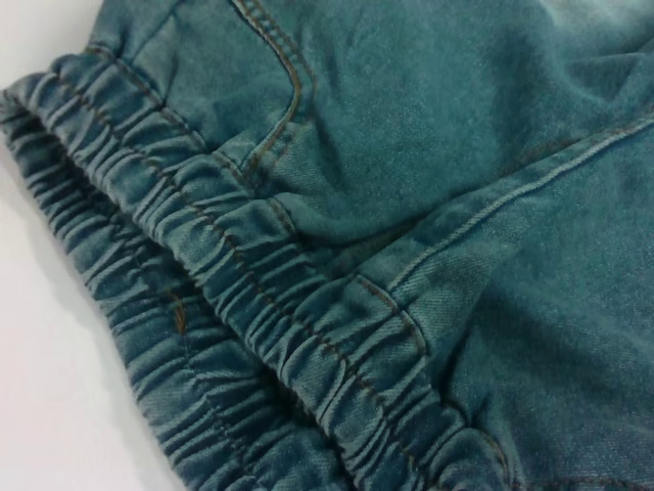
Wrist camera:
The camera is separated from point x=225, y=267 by eight inches.
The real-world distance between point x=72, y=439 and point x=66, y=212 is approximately three inches.
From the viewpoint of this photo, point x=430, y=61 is eleven inches away.
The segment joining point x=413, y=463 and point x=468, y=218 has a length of four inches.
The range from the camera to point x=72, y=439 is eight inches.
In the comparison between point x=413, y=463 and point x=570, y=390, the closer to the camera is point x=413, y=463.
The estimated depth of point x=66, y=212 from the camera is nine inches.
